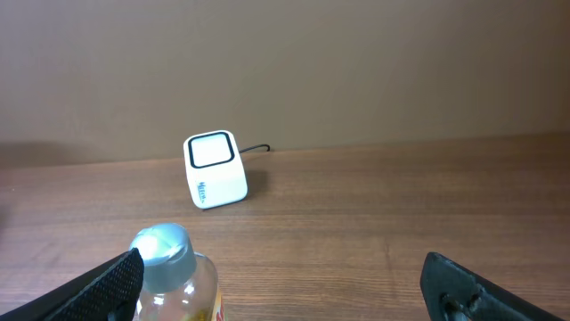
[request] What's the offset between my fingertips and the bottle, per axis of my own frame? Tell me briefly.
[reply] I'd say 55 millimeters left, 59 millimeters down and 39 millimeters forward.
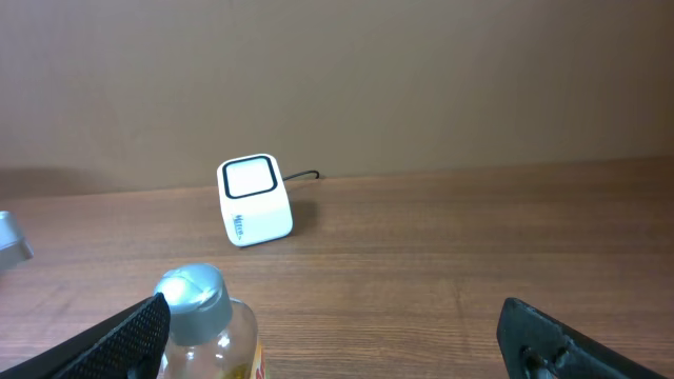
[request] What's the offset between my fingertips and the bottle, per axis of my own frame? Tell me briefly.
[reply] I'd say 55 millimeters left, 59 millimeters down and 39 millimeters forward.
